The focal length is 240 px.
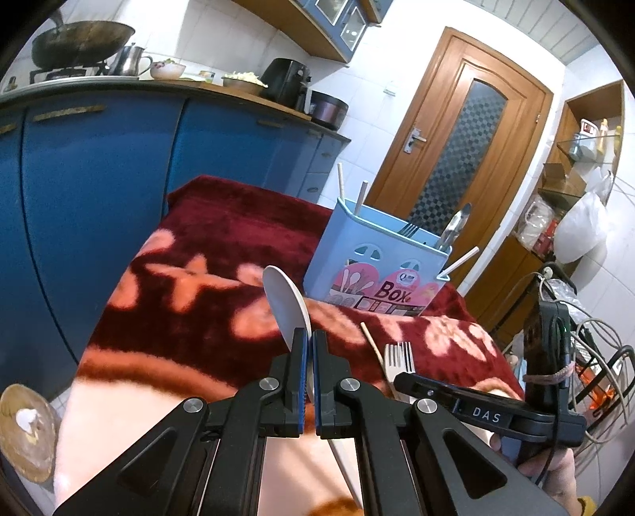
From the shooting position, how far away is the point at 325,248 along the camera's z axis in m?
0.279

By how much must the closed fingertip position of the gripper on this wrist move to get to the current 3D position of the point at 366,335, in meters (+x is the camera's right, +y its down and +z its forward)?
(0.059, 0.034, 0.125)

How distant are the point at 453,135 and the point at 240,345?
1619mm

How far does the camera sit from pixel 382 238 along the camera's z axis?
0.803 ft

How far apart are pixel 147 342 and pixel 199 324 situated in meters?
0.049

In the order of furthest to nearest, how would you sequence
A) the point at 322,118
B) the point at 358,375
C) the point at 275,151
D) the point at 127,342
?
the point at 322,118
the point at 275,151
the point at 358,375
the point at 127,342

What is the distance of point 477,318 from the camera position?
1.086m

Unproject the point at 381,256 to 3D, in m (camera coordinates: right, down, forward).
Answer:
(0.075, -0.017, 0.258)

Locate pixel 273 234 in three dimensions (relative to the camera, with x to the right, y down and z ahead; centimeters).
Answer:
(-5.8, -5.5, 36.2)

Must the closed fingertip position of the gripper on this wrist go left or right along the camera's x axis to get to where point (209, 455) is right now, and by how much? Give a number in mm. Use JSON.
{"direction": "left", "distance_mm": 32}

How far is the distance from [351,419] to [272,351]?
14.0cm

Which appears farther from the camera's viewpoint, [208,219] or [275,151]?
[275,151]

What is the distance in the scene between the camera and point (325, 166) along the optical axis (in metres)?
1.417

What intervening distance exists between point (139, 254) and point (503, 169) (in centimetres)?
175.1

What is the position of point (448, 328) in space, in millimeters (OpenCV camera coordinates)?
(215, 89, 339)

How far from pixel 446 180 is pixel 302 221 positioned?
1.294 meters

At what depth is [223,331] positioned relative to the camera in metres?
0.194

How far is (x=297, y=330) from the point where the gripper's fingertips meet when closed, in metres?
0.016

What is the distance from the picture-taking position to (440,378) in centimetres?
24.0

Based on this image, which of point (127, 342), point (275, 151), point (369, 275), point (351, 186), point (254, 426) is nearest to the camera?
point (254, 426)

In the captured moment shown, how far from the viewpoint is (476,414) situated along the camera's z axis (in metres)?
0.109

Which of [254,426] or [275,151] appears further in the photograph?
[275,151]

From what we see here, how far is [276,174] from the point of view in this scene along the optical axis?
986 mm

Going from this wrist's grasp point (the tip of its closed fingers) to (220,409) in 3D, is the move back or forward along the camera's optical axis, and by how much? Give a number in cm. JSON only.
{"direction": "back", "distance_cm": 6.1}

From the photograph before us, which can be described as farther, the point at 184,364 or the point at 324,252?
the point at 324,252

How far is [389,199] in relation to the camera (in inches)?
58.63

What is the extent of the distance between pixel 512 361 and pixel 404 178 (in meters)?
1.251
